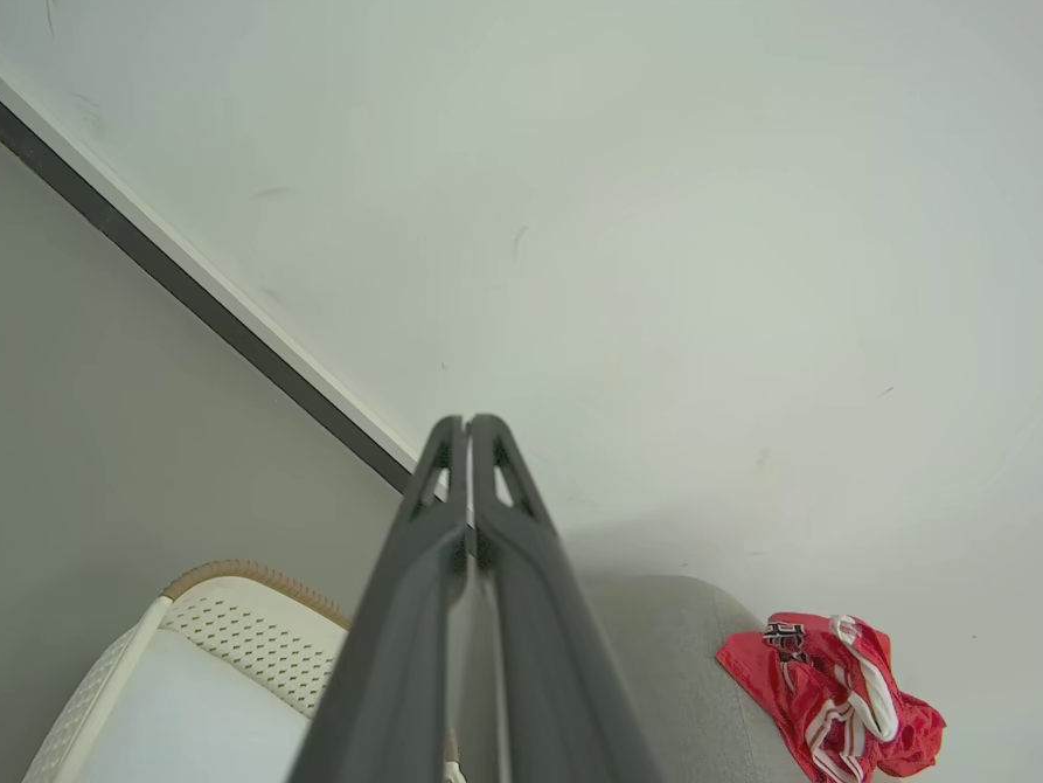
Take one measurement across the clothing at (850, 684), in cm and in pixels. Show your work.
Physical size ≈ 12.8 cm
Endpoints: (785, 736), (889, 655)
Size in pixels = √((889 − 785)² + (736 − 655)²) = 132 px
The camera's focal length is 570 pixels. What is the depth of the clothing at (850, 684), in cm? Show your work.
Depth = focal length × physical size / size in pixels = 570 × 12.8 / 132 = 55.3 cm
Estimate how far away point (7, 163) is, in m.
0.608
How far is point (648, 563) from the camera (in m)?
0.867
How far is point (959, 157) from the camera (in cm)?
50.5
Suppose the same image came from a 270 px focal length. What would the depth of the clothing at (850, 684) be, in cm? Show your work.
Depth = focal length × physical size / size in pixels = 270 × 12.8 / 132 = 26.2 cm
